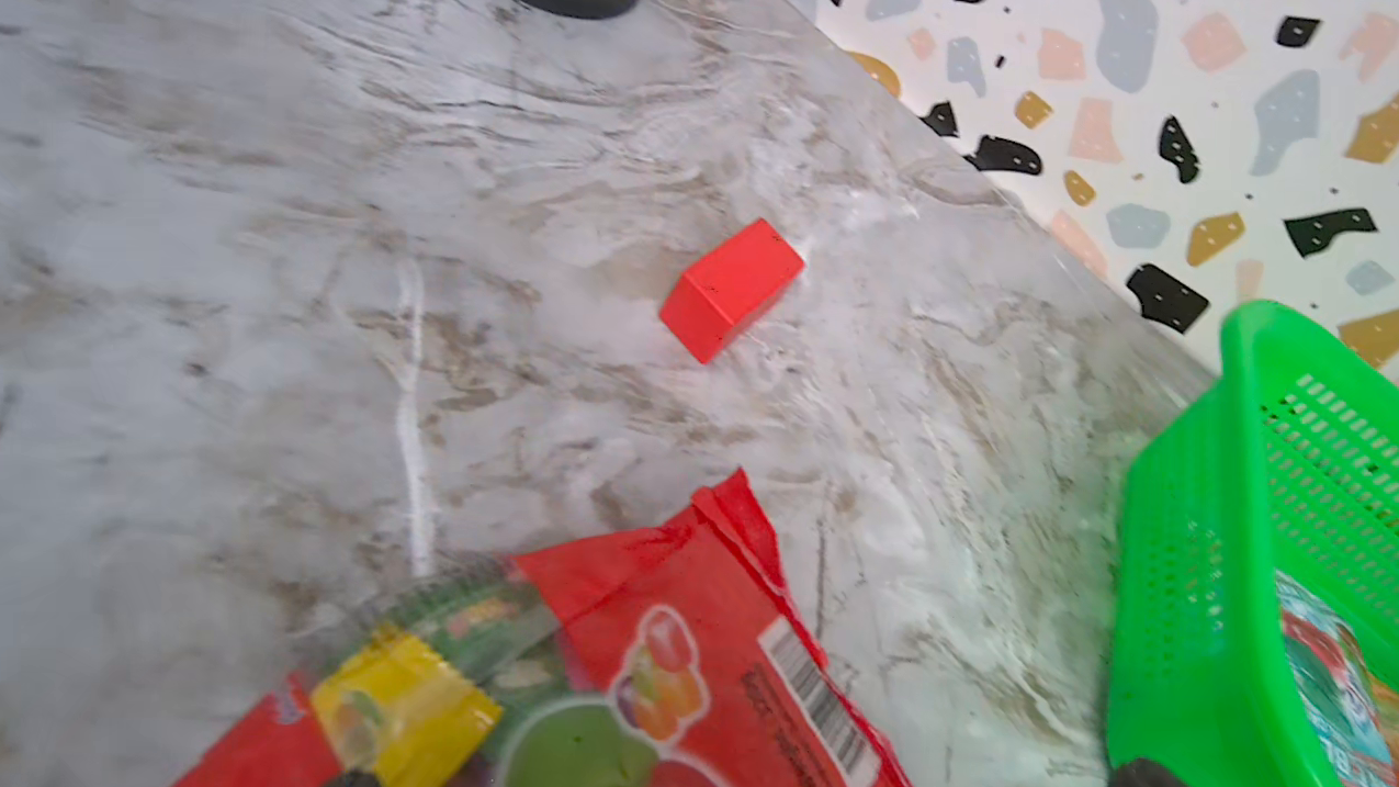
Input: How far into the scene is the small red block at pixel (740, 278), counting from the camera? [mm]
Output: Looks like 293 millimetres.
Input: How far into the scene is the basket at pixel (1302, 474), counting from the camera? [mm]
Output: Looks like 385 millimetres.
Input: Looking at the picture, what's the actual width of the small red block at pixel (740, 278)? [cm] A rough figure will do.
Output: About 3 centimetres, judging by the image.
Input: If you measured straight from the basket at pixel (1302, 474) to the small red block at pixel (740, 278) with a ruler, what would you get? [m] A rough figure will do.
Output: Estimated: 0.32 metres.
